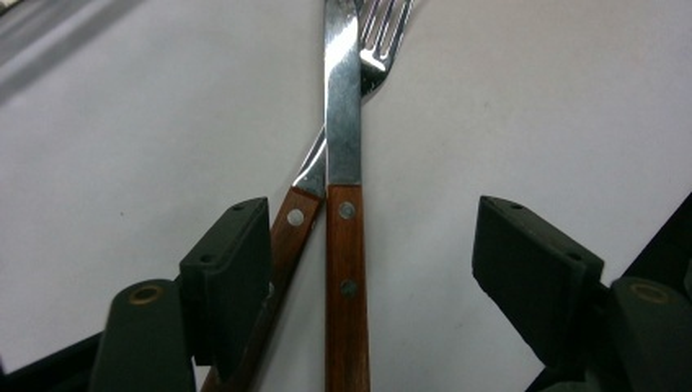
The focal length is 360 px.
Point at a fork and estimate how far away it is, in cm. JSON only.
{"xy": [294, 222], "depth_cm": 12.7}
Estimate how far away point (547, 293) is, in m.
0.07
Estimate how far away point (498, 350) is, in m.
0.13
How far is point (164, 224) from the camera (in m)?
0.13
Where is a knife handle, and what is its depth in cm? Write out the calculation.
Position in the image: (346, 361)
Endpoints: (327, 288), (364, 288)
Size in the image = 364 − 327 = 37 px
Physical size ≈ 1.3 cm
Depth = focal length × physical size / size in the image = 360 × 1.3 / 37 = 12.6 cm
